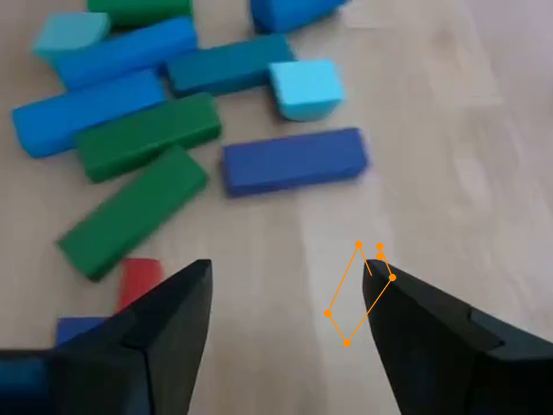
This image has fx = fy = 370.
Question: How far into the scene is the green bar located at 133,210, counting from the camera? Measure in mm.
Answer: Depth: 172 millimetres.

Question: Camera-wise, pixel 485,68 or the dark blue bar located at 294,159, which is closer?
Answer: Closer: the dark blue bar located at 294,159

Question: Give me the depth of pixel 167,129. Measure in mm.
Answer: Pixel 167,129 sits about 189 millimetres away.

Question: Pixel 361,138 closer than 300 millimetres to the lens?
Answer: yes

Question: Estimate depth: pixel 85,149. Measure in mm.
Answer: About 179 millimetres.

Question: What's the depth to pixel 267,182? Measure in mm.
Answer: Maybe 187 millimetres.

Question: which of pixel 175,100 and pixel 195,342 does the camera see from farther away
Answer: Probably pixel 175,100.

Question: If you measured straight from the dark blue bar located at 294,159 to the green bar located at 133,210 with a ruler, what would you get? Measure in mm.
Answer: The distance is about 83 millimetres.

